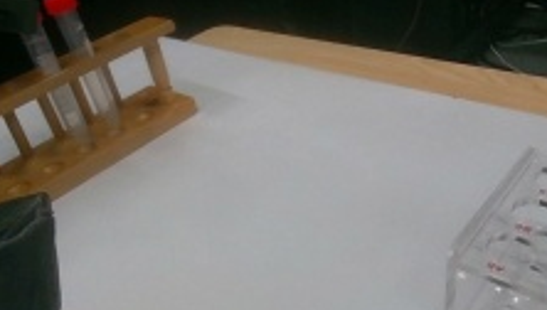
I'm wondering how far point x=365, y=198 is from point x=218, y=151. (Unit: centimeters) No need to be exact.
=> 13
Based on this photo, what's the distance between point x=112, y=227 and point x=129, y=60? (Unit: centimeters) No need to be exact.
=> 32
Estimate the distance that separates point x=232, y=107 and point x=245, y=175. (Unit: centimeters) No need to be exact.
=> 11
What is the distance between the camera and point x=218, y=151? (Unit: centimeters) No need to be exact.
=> 42
